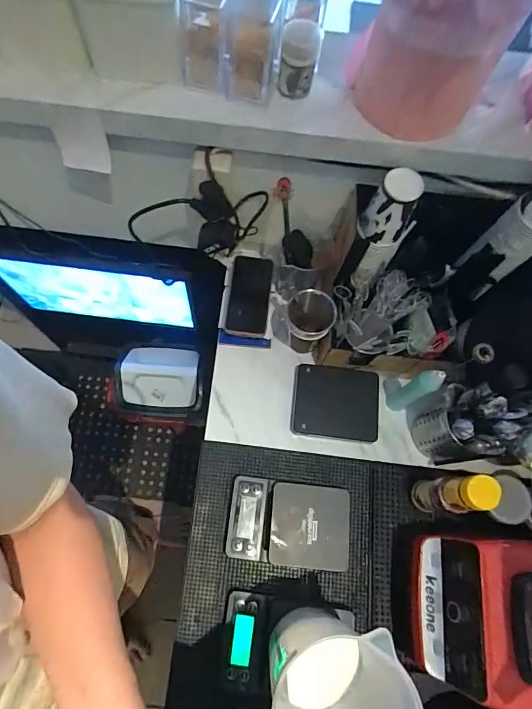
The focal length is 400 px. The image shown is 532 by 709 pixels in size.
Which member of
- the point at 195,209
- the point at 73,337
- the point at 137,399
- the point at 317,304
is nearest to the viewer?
the point at 195,209

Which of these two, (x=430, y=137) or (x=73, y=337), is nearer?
(x=430, y=137)

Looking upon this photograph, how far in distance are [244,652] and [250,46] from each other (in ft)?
2.623

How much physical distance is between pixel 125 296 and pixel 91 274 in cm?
9.4

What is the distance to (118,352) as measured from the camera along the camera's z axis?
1.433m

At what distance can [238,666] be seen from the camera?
1.768 feet

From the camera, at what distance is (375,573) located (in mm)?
629

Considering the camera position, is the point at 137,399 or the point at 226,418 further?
the point at 137,399

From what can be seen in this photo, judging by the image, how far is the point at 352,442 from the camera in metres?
0.690

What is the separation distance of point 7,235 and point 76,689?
0.792m

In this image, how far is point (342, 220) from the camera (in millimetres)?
660

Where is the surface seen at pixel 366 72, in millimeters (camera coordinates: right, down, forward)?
(119, -344, 527)

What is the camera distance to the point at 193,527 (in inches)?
24.37

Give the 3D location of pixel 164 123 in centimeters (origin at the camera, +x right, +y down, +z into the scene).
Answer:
(-13.9, -30.2, 54.2)

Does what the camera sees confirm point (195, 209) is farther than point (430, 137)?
Yes

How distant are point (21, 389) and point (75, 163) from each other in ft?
1.495

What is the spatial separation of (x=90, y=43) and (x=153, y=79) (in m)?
0.086

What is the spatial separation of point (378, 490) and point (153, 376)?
659 mm

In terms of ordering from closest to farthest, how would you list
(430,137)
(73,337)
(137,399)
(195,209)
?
(430,137)
(195,209)
(137,399)
(73,337)

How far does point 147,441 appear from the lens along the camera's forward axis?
1400 mm

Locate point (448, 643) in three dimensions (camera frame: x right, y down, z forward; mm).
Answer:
(225, 365, 486)

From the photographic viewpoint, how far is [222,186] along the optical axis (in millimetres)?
624

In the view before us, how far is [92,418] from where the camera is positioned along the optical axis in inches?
54.30
